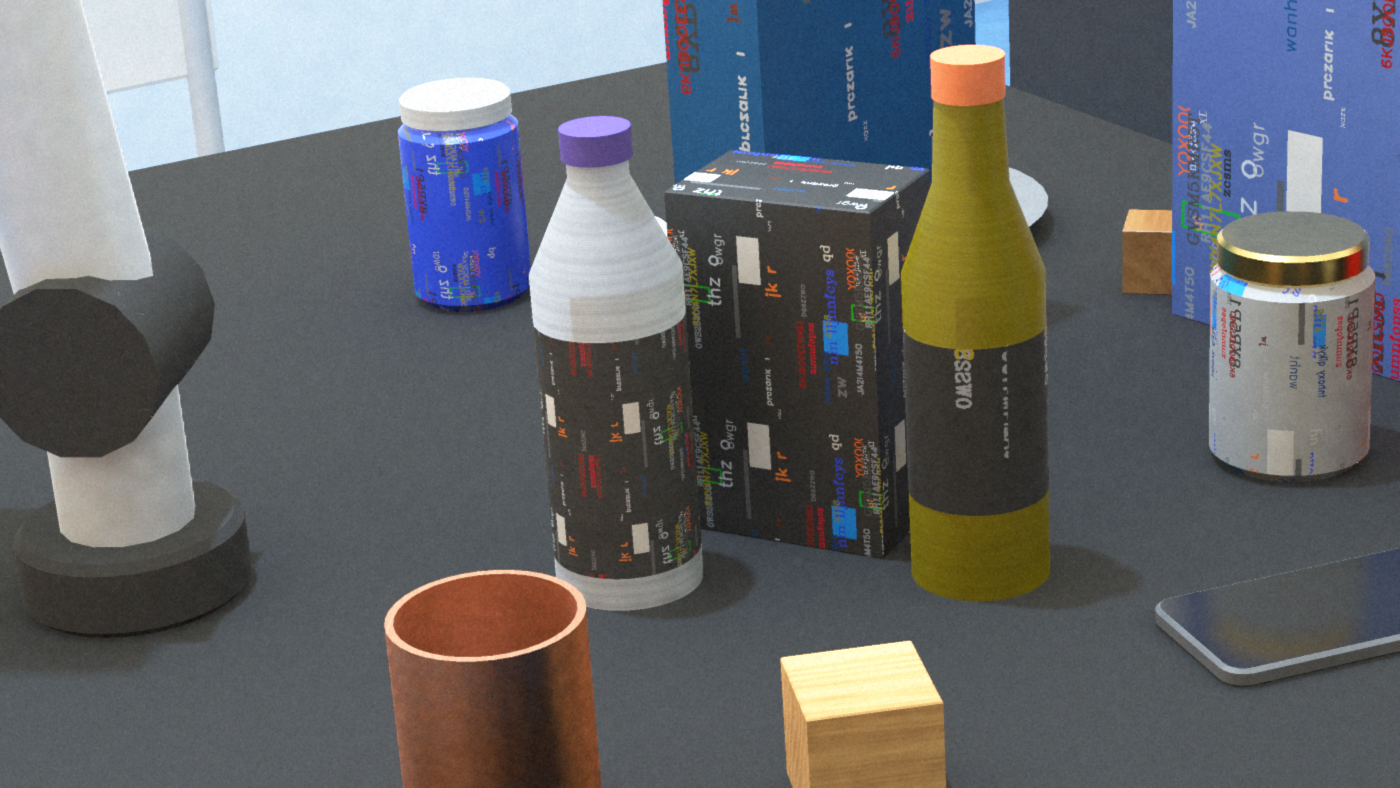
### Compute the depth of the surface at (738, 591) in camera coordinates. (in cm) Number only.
117.9

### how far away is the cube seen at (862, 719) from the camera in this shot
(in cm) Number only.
97.0

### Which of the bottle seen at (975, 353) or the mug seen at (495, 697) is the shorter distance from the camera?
mug

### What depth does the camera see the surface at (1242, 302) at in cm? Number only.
122.2

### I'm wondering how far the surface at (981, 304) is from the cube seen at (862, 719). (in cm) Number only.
21.2

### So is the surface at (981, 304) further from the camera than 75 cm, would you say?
Yes

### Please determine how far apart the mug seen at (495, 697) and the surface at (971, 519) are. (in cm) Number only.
29.5

